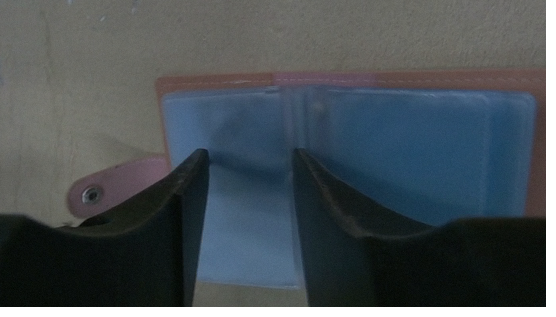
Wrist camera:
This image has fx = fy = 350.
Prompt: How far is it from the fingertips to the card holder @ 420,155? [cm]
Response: 7

